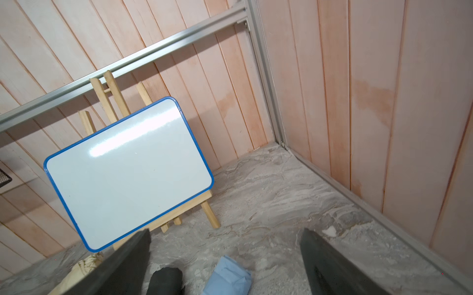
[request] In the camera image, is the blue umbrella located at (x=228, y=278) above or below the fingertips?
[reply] Below
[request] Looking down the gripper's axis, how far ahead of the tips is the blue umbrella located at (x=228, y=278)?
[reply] Roughly 3.0 inches
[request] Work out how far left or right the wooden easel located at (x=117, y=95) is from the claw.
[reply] Left 9.3 inches
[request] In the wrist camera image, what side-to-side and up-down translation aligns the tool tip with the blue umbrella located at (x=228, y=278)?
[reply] Right 0.0 inches, down 7.6 inches
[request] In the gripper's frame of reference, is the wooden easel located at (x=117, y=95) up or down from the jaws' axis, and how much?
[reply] Up 0.8 inches
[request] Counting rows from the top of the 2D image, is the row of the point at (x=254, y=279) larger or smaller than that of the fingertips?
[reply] Larger
